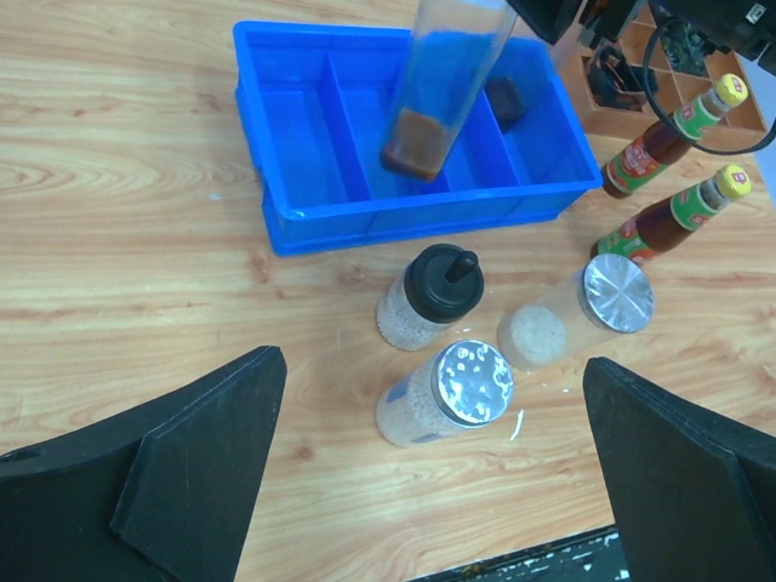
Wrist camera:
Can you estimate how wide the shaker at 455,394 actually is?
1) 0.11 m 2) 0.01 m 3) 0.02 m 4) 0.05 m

4)

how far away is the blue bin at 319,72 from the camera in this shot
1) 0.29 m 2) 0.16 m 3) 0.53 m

3)

